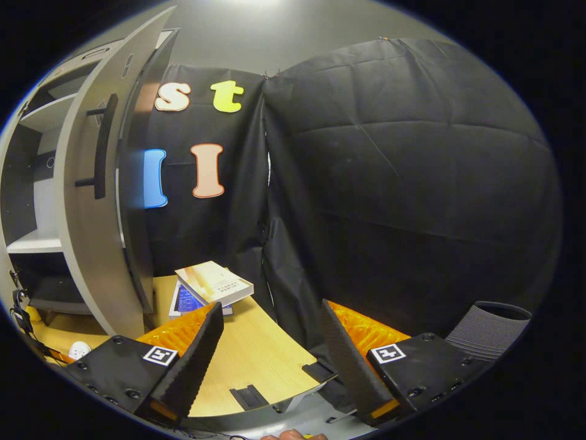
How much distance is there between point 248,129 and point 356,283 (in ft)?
3.421

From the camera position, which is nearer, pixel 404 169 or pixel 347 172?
pixel 404 169

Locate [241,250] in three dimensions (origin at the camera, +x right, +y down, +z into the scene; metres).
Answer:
(-0.285, 0.195, 1.045)

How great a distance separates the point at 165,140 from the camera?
68.8 cm

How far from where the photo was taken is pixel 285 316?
0.967m

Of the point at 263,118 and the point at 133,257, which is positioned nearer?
the point at 133,257

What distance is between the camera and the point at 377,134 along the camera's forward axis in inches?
21.76

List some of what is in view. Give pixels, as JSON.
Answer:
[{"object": "white shoe", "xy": [79, 349]}]

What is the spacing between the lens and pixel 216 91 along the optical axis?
2.679ft

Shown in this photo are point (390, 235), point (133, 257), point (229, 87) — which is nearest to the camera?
point (133, 257)

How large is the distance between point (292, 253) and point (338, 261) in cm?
29.6

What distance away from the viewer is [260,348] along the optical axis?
1.374 feet

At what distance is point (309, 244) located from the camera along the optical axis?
2.828ft

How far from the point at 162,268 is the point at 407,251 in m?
1.022

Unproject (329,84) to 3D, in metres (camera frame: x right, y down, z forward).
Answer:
(0.178, -0.657, 0.637)

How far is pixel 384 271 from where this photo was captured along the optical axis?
60.4 cm

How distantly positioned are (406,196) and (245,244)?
835 millimetres

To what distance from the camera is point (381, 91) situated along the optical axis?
49.8cm
